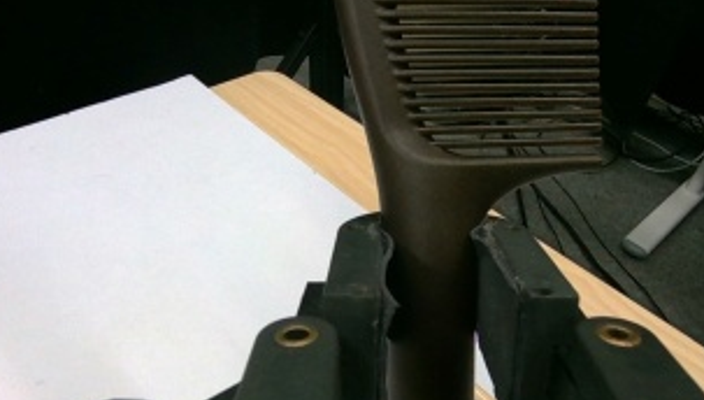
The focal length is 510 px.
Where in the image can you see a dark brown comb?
(477, 77)

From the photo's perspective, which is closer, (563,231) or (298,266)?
(298,266)

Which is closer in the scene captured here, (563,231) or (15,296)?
(15,296)

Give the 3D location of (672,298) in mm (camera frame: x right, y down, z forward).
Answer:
(753, 231, 1121)

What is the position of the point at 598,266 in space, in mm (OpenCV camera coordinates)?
(605, 162, 1193)

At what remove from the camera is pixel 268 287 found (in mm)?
329

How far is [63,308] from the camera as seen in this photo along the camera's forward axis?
0.314 meters

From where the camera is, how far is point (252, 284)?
330mm

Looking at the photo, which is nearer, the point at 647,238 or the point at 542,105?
the point at 542,105

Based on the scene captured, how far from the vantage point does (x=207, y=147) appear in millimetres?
440

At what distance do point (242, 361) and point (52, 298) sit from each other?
0.130 metres

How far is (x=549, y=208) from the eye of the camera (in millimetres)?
1353

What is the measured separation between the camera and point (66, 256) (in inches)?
13.54

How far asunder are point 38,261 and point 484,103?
1.145ft

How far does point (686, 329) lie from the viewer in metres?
1.055

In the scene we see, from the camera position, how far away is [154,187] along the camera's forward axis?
0.400m

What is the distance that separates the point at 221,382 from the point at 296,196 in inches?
6.30

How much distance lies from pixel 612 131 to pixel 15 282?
1602 mm
